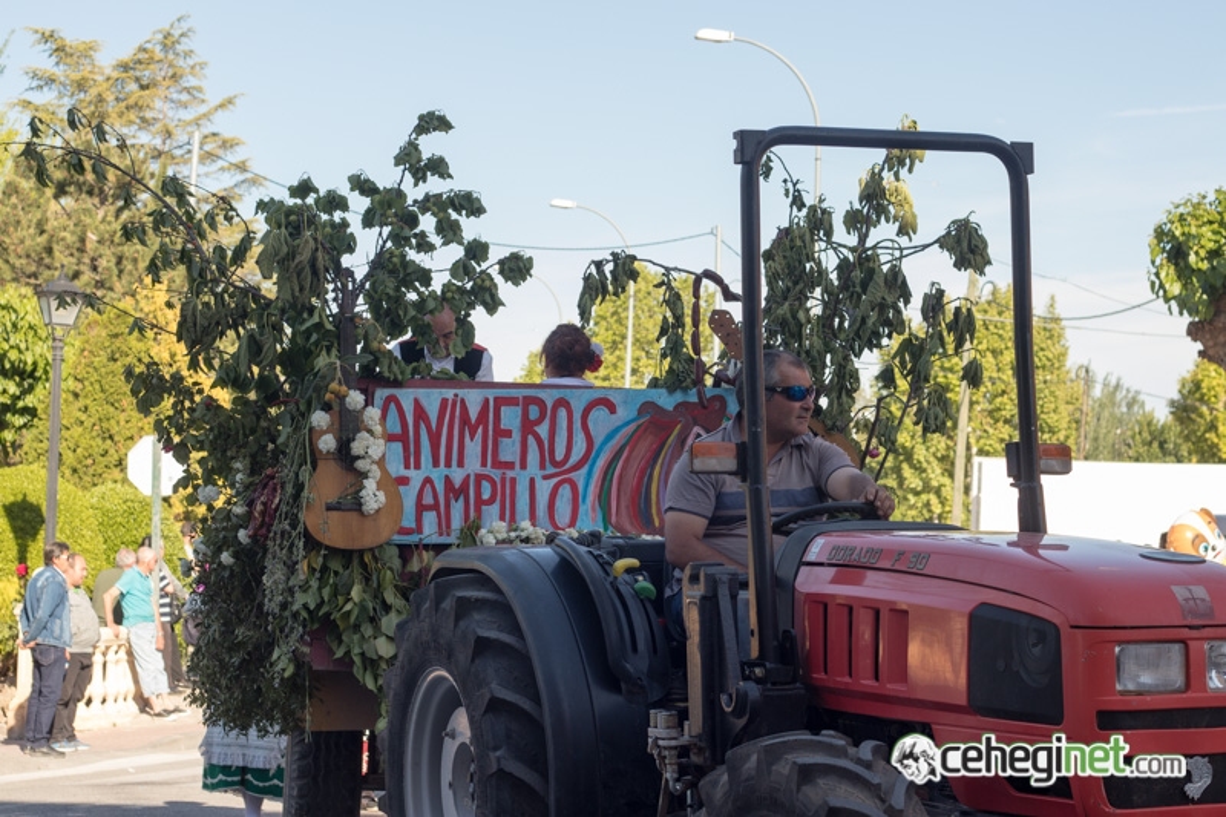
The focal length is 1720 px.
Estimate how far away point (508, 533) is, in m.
6.57
